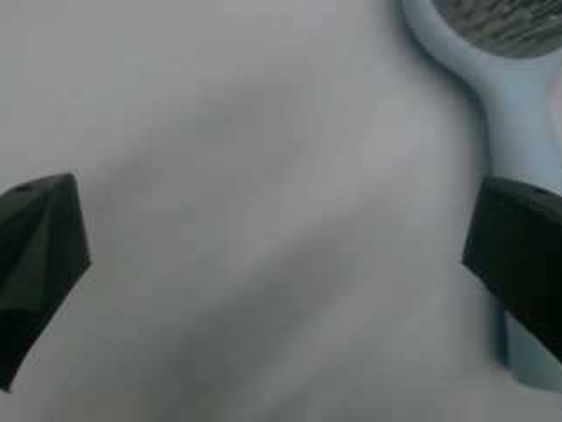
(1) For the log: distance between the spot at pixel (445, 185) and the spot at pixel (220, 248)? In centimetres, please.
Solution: 8.8 centimetres.
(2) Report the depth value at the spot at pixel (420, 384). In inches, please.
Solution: 5.2 inches.
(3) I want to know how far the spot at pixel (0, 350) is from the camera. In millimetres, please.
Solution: 58 millimetres.
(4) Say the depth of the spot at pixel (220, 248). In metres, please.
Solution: 0.133 metres.
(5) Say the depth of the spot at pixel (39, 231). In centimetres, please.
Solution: 6.8 centimetres.
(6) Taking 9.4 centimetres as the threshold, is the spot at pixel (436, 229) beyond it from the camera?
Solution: Yes.
